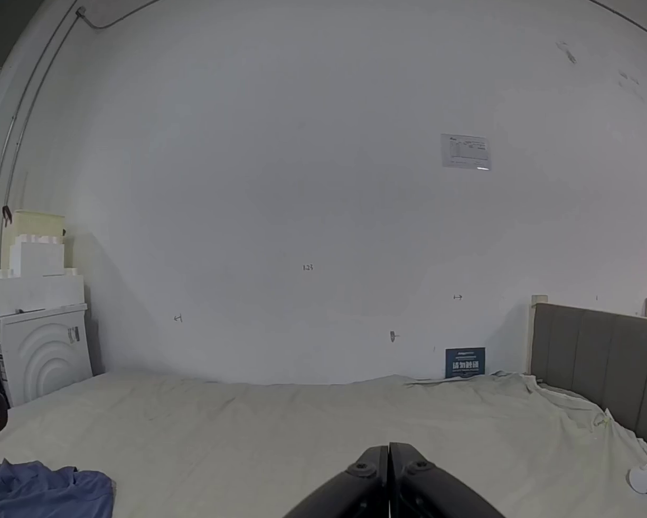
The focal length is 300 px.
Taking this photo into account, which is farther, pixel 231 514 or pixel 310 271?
pixel 310 271

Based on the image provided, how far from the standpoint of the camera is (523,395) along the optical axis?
71.8 centimetres

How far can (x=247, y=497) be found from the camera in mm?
433

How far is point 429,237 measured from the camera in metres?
1.170

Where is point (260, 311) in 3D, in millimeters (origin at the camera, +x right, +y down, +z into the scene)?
(-271, 212, 1260)

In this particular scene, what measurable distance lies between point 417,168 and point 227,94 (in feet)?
3.373

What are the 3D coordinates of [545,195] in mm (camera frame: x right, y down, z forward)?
(974, -338, 1095)

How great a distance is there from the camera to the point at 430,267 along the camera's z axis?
45.58 inches

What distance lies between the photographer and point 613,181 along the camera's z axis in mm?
1030

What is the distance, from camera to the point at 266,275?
4.162 feet

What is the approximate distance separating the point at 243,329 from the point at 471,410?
966mm

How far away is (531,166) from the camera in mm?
1117

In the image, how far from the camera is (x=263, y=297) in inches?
49.73

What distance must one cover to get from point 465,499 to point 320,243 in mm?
1196

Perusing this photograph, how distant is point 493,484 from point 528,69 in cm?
181.1

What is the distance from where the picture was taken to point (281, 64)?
136.0 centimetres

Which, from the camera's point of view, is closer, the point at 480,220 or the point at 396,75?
the point at 480,220

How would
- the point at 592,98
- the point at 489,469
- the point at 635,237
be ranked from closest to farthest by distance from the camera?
the point at 489,469
the point at 635,237
the point at 592,98

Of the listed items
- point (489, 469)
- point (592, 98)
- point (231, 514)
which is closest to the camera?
point (231, 514)

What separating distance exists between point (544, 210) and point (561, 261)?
0.822 ft

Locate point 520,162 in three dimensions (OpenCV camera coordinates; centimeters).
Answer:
(85.1, -48.3, 112.8)

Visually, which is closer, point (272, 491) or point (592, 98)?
point (272, 491)

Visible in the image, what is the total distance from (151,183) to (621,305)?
98.07 inches
